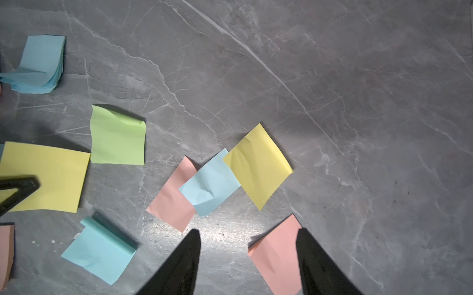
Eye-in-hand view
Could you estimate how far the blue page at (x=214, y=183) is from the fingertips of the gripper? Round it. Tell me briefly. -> Around 13 cm, I'd say.
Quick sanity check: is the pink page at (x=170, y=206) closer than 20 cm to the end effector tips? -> yes
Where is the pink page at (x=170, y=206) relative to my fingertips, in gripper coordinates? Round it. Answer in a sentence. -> Shift 9 cm left, 7 cm down and 9 cm forward.
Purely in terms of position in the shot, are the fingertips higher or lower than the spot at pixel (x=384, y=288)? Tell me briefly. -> In the shot, the fingertips appear higher than the spot at pixel (x=384, y=288).
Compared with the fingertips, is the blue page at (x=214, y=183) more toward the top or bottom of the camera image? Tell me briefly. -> The blue page at (x=214, y=183) is nearer the top of the camera image than the fingertips.
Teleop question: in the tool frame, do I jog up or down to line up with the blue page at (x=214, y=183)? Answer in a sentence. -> To aim directly at the blue page at (x=214, y=183), the end effector must shift, in its own frame, down.
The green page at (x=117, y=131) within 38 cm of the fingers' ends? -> yes
